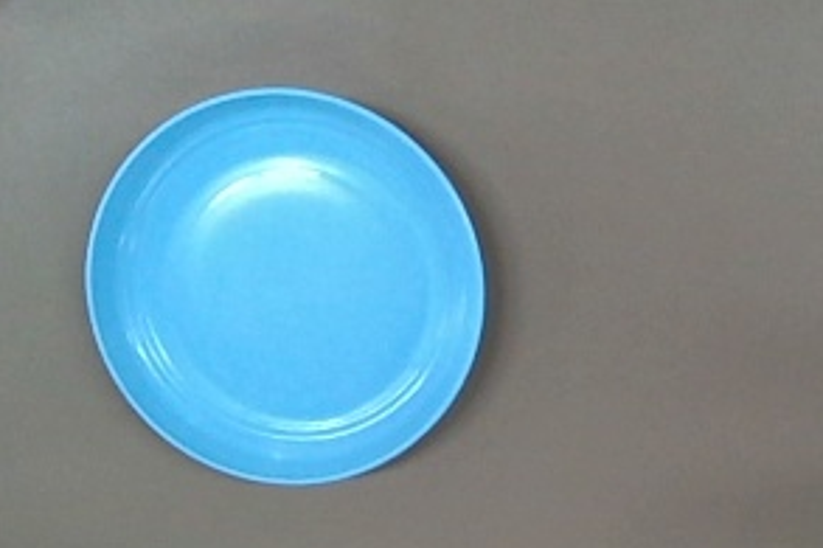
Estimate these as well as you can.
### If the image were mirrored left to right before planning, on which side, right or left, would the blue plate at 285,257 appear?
Right.

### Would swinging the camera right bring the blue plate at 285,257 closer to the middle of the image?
No.

